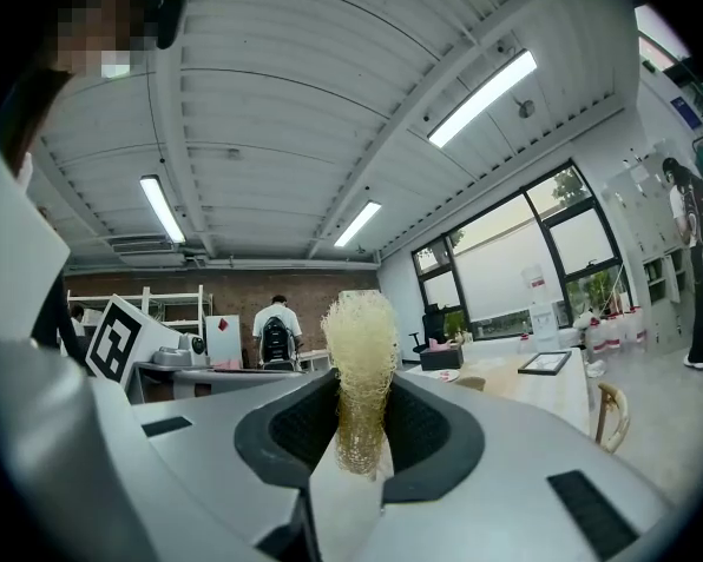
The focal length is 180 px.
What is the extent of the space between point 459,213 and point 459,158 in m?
1.175

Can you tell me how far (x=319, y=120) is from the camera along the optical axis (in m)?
1.367

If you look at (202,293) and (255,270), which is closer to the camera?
(202,293)

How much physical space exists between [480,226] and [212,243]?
4.928 metres

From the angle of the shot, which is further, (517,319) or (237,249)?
(237,249)

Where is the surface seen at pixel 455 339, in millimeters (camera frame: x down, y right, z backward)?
(1146, 2016, -3038)

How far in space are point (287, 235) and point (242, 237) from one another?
32.22 inches

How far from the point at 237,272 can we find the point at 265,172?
222.1cm

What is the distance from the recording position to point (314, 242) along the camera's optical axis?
11.211 feet

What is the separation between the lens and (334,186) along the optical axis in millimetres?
2267

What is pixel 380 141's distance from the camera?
153.8 centimetres

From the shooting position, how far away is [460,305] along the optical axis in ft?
10.009

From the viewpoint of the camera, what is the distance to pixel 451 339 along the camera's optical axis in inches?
125.32

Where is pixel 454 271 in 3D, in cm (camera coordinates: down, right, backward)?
(-19.1, 201.8, -317.3)

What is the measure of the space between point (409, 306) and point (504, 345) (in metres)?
2.127

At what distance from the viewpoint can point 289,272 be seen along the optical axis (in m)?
3.783

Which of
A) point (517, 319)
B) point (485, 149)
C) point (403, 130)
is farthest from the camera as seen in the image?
point (517, 319)

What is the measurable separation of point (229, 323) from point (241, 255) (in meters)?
1.663

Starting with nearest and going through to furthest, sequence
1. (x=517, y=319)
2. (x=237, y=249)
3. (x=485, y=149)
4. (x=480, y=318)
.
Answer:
(x=485, y=149) → (x=517, y=319) → (x=480, y=318) → (x=237, y=249)

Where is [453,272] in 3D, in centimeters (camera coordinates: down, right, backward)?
(-16.8, 200.3, -319.4)

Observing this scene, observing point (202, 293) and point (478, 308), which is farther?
point (478, 308)

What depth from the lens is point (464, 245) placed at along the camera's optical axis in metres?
3.020

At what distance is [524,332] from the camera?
6.652 feet
